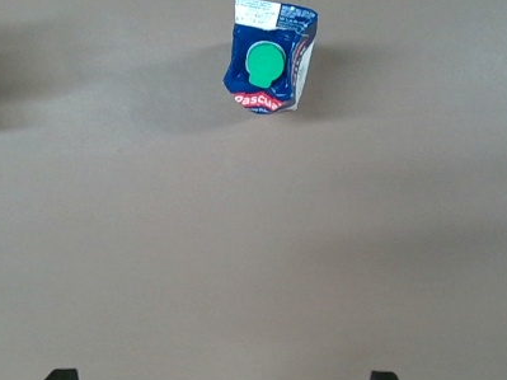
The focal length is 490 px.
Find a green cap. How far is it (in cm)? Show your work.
Pixel: (267, 56)
Edges: (265, 41), (265, 88)
Size in pixels = 88 − 41 = 47 px
Physical size ≈ 3.8 cm
Distance from the camera = focal length × physical size ÷ size in pixels = 490 × 3.8 ÷ 47 = 39.6 cm
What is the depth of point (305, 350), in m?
0.654
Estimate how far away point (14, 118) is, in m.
0.605
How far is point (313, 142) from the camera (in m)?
0.600
